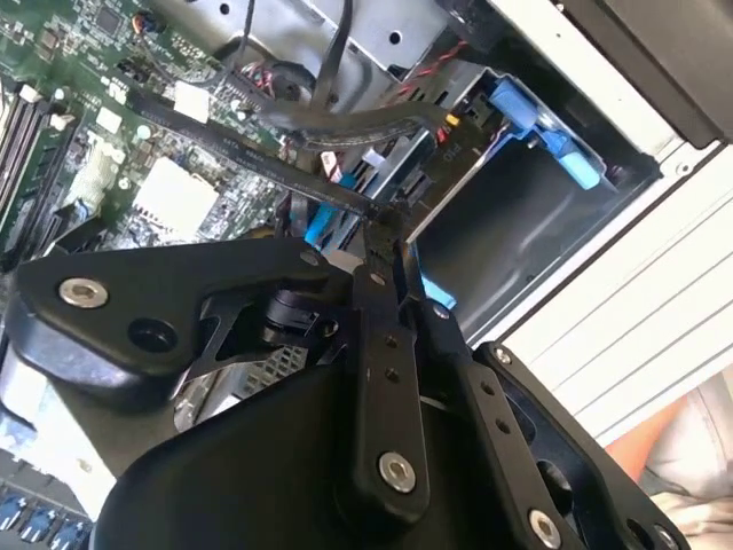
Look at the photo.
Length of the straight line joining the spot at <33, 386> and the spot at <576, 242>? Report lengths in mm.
~168mm

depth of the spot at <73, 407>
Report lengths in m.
Its depth is about 0.065m.

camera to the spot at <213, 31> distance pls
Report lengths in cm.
About 27.5cm.

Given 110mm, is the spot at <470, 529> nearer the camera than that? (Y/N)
Y

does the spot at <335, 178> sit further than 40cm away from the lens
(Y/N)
N

